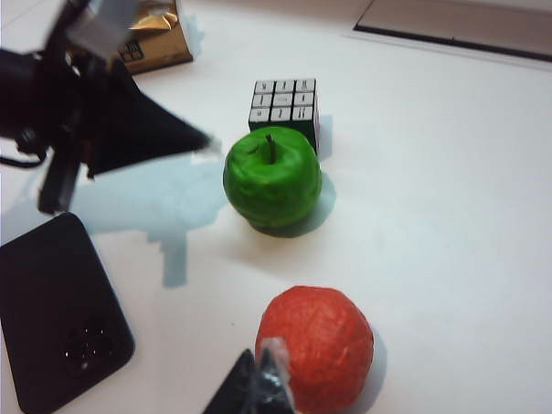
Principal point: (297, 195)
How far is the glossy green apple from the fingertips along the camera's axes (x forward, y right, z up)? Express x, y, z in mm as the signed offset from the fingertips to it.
212, -11, 55

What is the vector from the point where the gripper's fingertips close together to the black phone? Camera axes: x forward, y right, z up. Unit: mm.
212, -161, -68

